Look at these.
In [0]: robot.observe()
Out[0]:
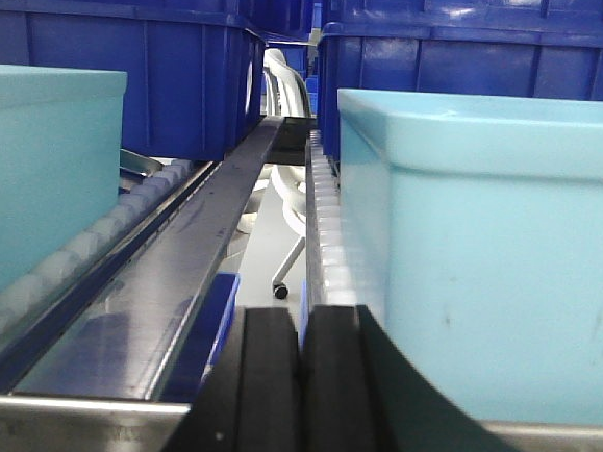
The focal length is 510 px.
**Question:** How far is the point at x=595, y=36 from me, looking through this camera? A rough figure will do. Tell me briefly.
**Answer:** Approximately 551mm.

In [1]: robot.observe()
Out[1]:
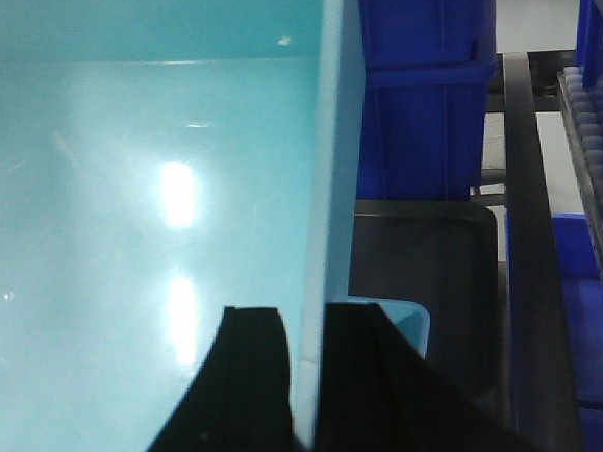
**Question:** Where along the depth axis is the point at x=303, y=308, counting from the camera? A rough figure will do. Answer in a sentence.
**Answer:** Its depth is about 112mm.

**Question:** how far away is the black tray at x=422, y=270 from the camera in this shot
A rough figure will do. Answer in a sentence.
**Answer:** The black tray at x=422, y=270 sits about 520mm away.

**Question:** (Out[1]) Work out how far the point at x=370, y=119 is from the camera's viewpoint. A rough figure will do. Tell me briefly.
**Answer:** Somewhere near 557mm.

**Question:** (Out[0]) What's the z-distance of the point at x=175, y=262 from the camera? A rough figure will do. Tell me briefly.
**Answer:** 317mm.

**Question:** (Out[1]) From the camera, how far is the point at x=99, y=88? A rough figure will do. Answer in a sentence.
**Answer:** The point at x=99, y=88 sits about 239mm away.

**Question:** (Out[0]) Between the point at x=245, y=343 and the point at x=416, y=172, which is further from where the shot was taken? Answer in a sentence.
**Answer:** The point at x=416, y=172 is the farther one.

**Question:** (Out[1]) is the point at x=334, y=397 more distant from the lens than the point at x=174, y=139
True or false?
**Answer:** false

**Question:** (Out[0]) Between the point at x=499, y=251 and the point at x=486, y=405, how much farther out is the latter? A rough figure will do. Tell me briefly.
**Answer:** 30mm farther.

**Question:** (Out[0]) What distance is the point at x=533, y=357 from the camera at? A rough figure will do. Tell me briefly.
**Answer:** 219mm or so.

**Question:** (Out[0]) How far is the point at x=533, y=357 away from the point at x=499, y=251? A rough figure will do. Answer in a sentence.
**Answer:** That's roughly 54mm.

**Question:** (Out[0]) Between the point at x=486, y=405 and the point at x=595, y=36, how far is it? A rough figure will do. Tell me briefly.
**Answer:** 487mm

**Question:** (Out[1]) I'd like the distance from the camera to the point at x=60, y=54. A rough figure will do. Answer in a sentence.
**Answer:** That's 243mm.

